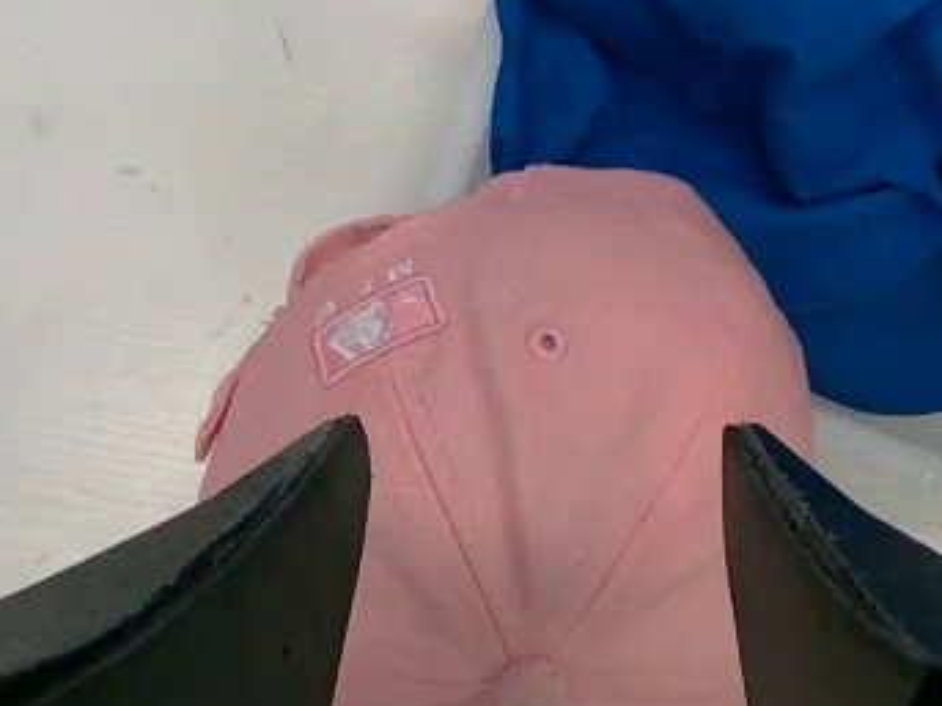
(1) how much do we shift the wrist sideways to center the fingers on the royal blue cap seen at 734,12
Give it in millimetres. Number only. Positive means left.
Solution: -47
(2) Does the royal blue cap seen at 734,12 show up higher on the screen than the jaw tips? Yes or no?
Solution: Yes
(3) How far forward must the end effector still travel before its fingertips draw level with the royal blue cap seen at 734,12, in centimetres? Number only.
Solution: 19.5
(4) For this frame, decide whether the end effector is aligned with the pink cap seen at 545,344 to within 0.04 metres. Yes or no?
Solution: No
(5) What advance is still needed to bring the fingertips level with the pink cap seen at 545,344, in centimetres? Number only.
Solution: 6.2
